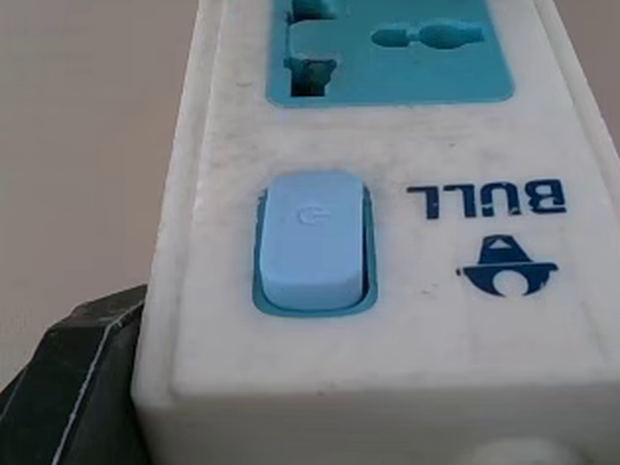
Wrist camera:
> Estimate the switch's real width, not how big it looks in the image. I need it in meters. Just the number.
0.011
